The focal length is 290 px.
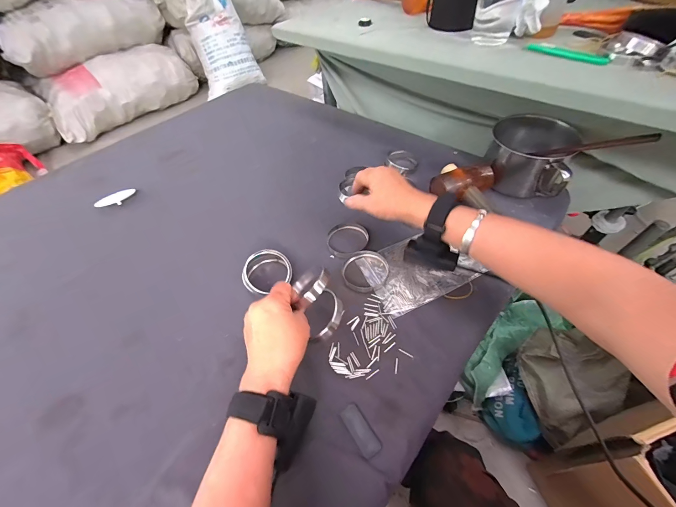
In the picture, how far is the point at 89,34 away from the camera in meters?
1.630

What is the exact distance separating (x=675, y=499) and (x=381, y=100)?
852 millimetres

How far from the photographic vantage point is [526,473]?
651 mm

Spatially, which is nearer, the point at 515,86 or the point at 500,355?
the point at 515,86

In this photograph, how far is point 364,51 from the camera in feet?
1.877

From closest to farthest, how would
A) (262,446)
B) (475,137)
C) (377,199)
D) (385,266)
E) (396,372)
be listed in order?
(262,446)
(396,372)
(377,199)
(385,266)
(475,137)

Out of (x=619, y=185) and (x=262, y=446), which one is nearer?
(x=262, y=446)

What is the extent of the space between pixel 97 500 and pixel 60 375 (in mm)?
163

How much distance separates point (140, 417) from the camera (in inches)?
13.71

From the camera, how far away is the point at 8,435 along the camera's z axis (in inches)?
13.20

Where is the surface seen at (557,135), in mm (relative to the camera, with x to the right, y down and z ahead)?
(397, -214, 521)

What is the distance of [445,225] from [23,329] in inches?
24.81

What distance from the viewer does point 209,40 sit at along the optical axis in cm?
179.5

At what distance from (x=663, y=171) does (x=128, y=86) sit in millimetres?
2362

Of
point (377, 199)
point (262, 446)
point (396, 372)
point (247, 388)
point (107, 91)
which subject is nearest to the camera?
point (262, 446)

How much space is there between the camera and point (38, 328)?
43.4 centimetres

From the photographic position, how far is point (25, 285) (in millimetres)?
484

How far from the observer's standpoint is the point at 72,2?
152.9 cm

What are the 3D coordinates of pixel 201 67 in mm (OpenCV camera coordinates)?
(-902, -1232, 1909)

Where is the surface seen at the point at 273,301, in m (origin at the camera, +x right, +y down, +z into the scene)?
(-0.072, 0.054, 0.325)

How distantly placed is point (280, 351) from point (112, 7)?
7.678 ft

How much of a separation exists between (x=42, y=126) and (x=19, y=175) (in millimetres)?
331

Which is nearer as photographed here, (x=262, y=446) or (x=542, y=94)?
(x=262, y=446)
